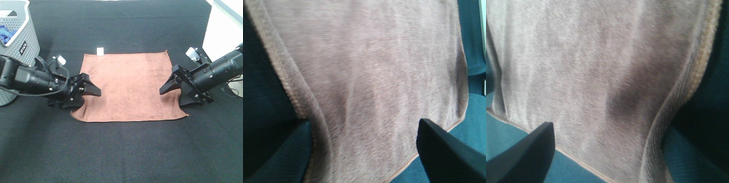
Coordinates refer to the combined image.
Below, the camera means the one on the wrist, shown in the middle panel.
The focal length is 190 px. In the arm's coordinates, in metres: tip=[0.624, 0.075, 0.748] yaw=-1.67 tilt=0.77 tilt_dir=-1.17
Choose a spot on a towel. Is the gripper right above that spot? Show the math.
Towel: pixel (368, 68)
Where the gripper would land: (338, 124)
Gap right in the image ≈ 0.035 m
Gap up in the image ≈ 0.044 m
Image right, in the arm's axes = (cos(yaw), sin(yaw)) = (cos(-1.67), sin(-1.67)) = (-0.099, -0.995)
Image up, in the arm's axes = (-sin(yaw), cos(yaw)) = (0.995, -0.099)
Move = gap right * image right + gap up * image up = 0.035 * (-0.099, -0.995) + 0.044 * (0.995, -0.099) = (0.040, -0.039) m
New position = tip + move = (0.624, 0.075) + (0.040, -0.039) = (0.664, 0.036) m
Distance to move = sqrt(0.040^2 + (-0.039)^2) = 0.056 m
Lined up (within 0.02 m)? 0.056 >= 0.02, so no
